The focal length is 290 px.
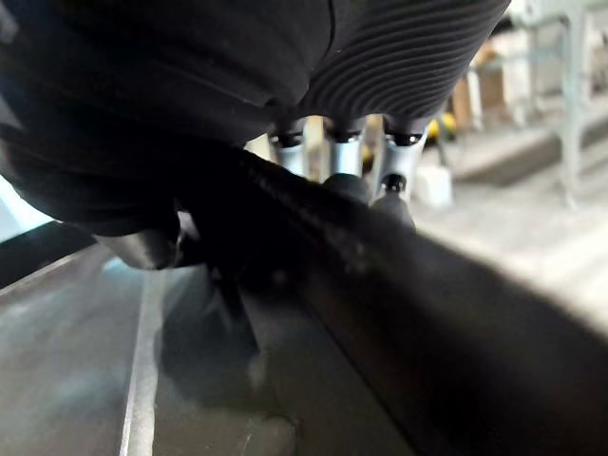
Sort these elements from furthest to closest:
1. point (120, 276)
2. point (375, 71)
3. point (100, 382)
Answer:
1. point (120, 276)
2. point (100, 382)
3. point (375, 71)

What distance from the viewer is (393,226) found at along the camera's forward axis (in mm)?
51

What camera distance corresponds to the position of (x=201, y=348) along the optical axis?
7.6 centimetres

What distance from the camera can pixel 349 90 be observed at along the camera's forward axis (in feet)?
0.21

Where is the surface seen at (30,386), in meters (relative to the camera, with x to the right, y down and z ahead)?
(-0.095, 0.052, 0.098)

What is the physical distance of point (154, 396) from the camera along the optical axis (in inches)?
2.90

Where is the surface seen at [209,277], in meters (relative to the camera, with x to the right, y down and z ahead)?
(-0.027, 0.012, 0.087)

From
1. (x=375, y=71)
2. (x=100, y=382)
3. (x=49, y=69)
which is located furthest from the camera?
(x=100, y=382)

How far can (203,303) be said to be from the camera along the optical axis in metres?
0.08

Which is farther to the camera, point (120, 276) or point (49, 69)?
point (120, 276)

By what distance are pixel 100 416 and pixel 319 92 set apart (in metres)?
0.10

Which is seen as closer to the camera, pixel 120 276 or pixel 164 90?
pixel 164 90

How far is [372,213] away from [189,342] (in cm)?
6.1

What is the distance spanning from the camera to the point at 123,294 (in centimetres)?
11.5

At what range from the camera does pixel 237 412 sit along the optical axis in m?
0.06

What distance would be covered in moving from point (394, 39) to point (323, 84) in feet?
0.05

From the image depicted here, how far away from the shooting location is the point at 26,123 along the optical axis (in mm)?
39

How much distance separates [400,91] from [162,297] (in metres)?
0.09

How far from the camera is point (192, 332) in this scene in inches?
3.15

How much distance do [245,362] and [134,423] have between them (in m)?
0.03

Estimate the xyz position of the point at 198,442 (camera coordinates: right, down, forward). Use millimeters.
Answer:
(-22, 44, 61)

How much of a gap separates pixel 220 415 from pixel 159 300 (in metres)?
0.05
